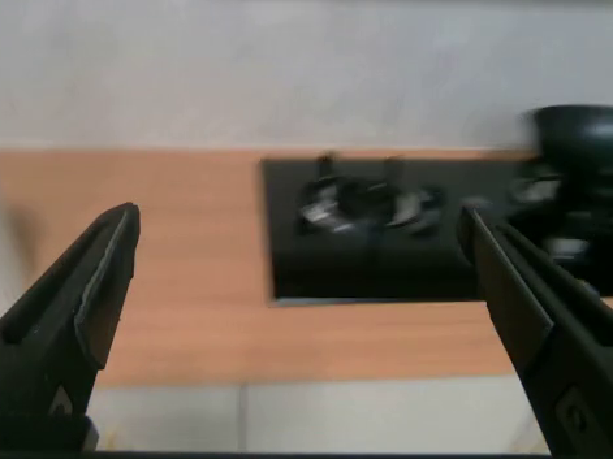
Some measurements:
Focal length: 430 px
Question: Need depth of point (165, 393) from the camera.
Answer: approximately 42.7 centimetres

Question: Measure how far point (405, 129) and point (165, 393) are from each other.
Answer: approximately 72.6 centimetres

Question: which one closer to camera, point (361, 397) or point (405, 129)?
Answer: point (361, 397)

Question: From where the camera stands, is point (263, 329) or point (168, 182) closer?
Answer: point (263, 329)

